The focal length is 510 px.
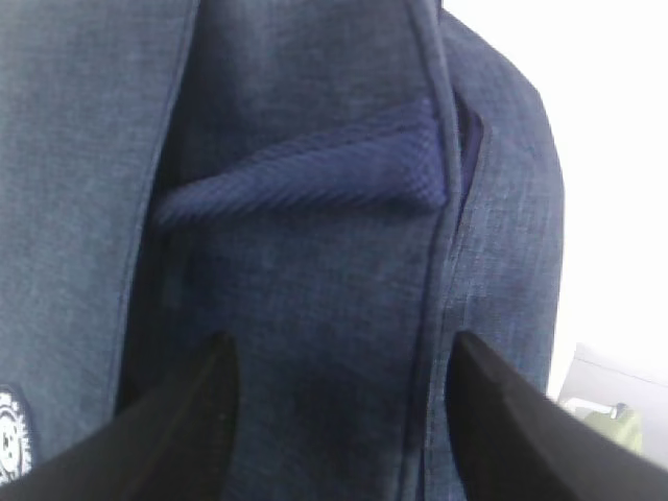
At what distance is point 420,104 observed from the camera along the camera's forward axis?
0.344ft

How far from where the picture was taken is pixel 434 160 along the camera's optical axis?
0.339ft

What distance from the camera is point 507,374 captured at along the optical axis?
0.314ft

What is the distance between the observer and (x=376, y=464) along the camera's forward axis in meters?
0.109

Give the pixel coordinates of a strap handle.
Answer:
[304,173]

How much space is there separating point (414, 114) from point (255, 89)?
0.120ft

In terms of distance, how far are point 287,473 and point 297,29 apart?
0.098 m

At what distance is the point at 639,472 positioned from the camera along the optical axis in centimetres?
6.7

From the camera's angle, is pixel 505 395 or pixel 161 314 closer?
pixel 505 395

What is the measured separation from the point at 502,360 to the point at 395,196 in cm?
3.9

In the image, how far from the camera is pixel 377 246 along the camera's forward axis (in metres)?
0.108

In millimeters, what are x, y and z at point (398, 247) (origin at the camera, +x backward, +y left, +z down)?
(-107, -13, 2)

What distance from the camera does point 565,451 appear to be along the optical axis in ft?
0.237

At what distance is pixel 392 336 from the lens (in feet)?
0.348

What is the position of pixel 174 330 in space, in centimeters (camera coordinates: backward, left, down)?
(-12.2, 3.8, 2.2)

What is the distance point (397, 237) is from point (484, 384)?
3.3cm
